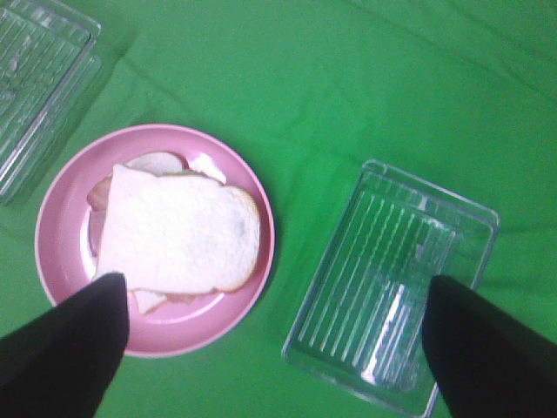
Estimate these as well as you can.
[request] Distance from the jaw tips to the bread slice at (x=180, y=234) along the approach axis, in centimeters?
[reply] 22.3 cm
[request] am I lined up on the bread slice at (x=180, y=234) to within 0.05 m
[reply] no
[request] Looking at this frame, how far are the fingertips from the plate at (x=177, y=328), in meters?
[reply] 0.302 m
